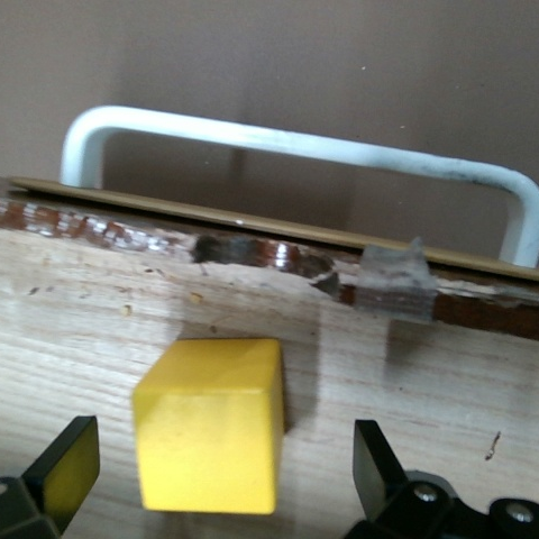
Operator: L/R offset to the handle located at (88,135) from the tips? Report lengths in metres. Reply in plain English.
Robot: The sideways correction needed to align the end effector with the handle located at (88,135) is 0.050 m to the left.
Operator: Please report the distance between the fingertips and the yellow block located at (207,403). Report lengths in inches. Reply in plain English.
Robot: The yellow block located at (207,403) sits 0.9 in from the gripper's fingertips.
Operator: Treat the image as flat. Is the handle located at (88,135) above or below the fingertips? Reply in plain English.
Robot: The handle located at (88,135) appears above the fingertips in the image.
